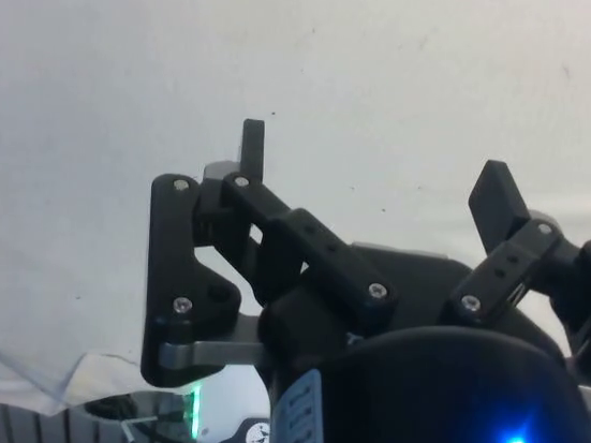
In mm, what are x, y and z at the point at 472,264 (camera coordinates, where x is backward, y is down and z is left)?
(-732, 48, -198)

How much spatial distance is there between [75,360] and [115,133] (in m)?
0.357

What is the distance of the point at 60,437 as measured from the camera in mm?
944

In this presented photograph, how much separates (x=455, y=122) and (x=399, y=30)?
110 millimetres

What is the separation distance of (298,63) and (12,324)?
1.541 ft

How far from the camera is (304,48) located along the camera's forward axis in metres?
0.545

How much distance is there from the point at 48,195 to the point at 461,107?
0.399 m

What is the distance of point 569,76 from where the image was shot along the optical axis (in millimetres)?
576

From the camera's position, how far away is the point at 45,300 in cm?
74.0

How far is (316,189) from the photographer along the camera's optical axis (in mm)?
647

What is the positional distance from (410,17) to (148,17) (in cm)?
20.8

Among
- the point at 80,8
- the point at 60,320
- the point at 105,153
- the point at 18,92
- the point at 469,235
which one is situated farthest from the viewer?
the point at 60,320

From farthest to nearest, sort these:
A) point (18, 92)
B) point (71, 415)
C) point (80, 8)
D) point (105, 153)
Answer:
point (71, 415) → point (105, 153) → point (18, 92) → point (80, 8)

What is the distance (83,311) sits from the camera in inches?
29.70

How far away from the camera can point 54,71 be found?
0.548m

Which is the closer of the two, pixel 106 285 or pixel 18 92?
pixel 18 92

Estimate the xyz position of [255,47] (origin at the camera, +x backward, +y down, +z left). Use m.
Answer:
(-0.542, -0.143, 0.033)

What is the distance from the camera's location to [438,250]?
714 mm

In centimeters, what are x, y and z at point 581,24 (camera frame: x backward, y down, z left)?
(-54.3, -16.0, -23.2)

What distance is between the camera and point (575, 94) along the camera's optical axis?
58.9 cm

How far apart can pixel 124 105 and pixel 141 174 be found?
0.250 feet

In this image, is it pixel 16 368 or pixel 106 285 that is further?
pixel 16 368

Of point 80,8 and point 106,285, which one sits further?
point 106,285
